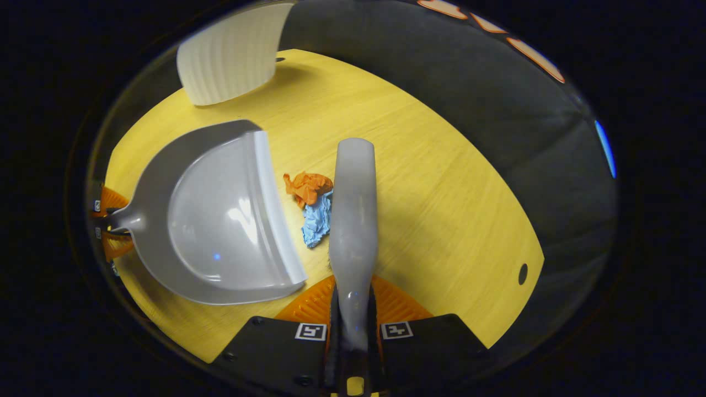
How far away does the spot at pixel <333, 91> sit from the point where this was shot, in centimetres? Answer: Roughly 23.7 cm.
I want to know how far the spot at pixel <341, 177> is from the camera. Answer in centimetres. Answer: Maybe 12.6 cm.
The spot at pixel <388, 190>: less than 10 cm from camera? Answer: no
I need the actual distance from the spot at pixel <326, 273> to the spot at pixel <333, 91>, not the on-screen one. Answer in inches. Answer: 11.9 in or so.
